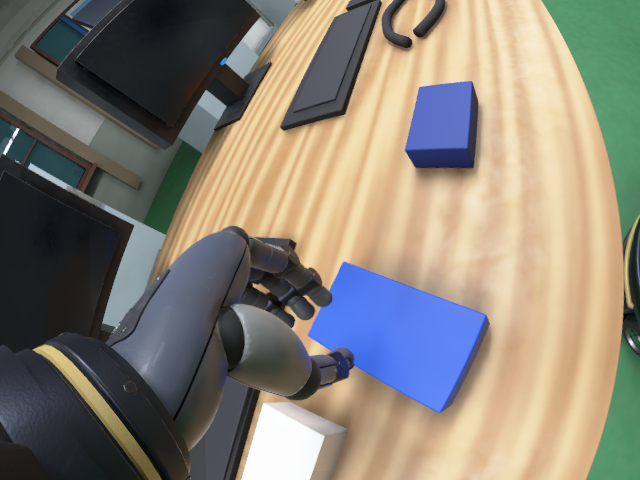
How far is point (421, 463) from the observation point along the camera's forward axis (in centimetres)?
22.0

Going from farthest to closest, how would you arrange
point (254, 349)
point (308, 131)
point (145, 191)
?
point (145, 191) → point (308, 131) → point (254, 349)

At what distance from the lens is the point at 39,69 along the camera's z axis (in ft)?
6.186

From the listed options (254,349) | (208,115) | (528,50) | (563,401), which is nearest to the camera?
(254,349)

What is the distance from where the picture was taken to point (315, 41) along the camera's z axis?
2.412 ft

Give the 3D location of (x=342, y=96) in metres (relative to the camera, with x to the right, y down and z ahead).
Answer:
(0.042, -0.267, 0.502)

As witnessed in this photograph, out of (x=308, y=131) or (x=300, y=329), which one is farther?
(x=308, y=131)

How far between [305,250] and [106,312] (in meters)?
1.678

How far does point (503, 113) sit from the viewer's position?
31.3cm

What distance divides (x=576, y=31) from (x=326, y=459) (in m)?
2.167

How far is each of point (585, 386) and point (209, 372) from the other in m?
0.296

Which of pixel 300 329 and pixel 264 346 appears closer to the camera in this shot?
pixel 264 346

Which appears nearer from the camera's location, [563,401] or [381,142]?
[563,401]

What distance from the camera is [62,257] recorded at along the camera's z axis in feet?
1.437

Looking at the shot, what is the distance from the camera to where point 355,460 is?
257 mm

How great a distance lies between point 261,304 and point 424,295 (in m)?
0.143

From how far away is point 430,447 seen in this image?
223mm

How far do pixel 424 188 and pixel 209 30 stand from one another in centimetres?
76.2

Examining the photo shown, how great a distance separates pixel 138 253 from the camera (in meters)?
1.602

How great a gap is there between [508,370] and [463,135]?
253mm

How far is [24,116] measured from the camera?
1886 millimetres

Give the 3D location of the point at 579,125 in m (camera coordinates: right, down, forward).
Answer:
(0.316, -0.140, 0.240)

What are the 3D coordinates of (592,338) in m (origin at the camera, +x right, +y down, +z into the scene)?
(0.247, 0.089, 0.174)
